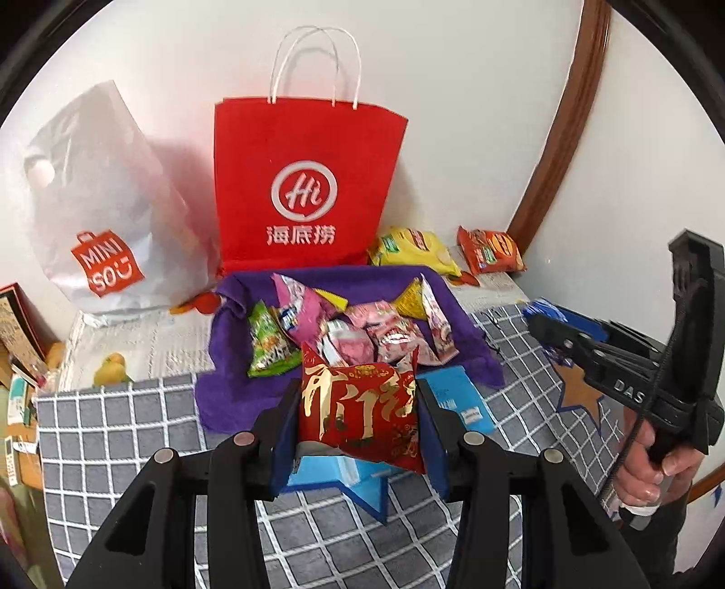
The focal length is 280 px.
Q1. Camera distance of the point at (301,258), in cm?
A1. 40 centimetres

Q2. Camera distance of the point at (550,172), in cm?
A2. 49 centimetres

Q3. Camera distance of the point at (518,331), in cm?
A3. 45 centimetres

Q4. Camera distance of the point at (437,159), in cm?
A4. 46 centimetres

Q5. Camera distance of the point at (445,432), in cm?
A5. 8 centimetres

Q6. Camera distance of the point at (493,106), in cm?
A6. 38 centimetres

